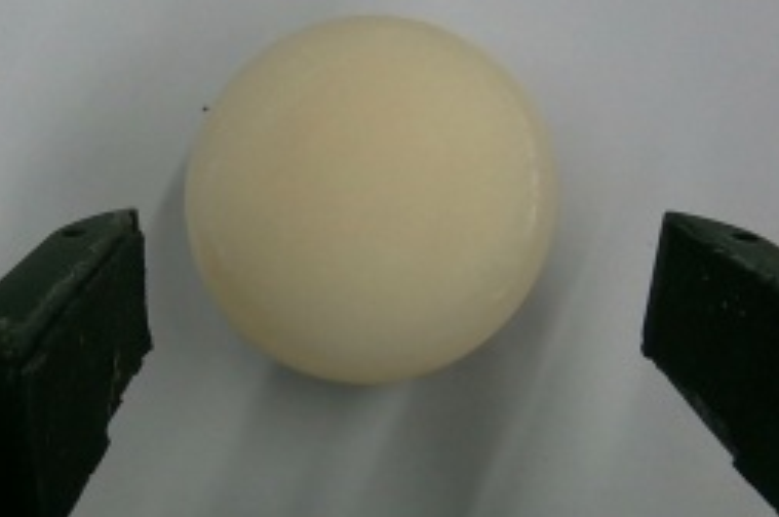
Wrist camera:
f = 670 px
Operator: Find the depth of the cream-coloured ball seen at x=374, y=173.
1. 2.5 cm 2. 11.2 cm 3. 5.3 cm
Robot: 2
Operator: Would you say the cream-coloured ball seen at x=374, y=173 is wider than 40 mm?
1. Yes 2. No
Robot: 1
